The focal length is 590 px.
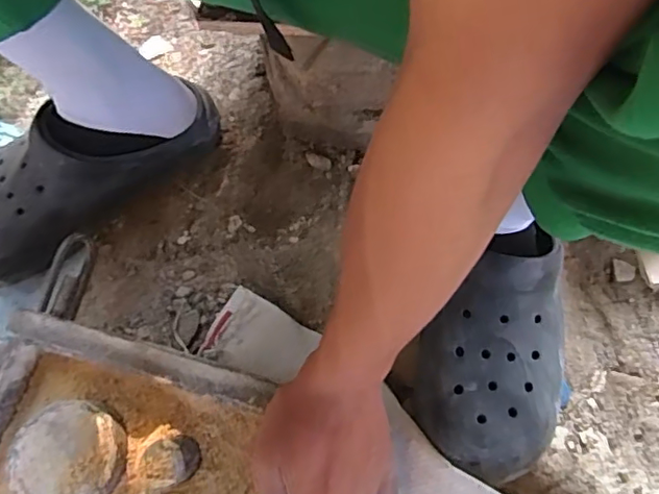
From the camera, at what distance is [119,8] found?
2.366ft

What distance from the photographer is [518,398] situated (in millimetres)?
421

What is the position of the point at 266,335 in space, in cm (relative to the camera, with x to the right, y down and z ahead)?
(-5.3, 7.7, 54.8)

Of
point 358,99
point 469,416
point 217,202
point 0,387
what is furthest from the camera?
point 217,202

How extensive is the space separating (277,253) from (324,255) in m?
0.046

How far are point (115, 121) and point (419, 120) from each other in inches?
16.36

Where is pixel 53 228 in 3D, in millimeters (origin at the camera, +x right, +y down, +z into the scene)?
(-239, -19, 560)

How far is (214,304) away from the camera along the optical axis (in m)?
0.577

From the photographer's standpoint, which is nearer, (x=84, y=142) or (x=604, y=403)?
(x=604, y=403)

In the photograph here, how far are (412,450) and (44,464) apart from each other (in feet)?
0.811

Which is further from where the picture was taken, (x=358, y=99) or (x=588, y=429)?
(x=358, y=99)

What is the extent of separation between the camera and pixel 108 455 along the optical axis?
43.1 cm

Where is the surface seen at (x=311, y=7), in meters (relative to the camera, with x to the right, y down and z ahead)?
(-0.011, -0.155, 0.377)

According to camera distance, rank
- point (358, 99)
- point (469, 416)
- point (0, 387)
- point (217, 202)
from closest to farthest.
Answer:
point (469, 416) < point (0, 387) < point (358, 99) < point (217, 202)

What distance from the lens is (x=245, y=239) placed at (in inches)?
23.55

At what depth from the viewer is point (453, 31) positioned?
0.560 feet

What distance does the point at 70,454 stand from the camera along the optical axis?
1.428ft

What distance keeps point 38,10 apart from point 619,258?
0.529m

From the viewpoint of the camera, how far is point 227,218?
0.607 m

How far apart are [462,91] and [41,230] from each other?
484 mm

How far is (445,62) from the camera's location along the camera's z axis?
0.176 meters

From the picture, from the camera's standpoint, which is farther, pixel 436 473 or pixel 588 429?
pixel 588 429

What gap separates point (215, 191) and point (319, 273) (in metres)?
0.141
